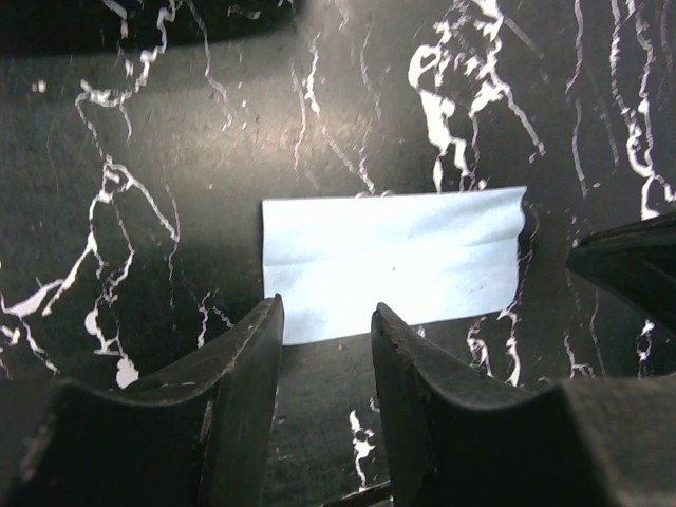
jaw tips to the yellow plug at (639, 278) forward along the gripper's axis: Not visible
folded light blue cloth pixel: (391, 265)
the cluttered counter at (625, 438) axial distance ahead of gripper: Cluttered counter not found
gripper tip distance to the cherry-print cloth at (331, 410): Cherry-print cloth not visible
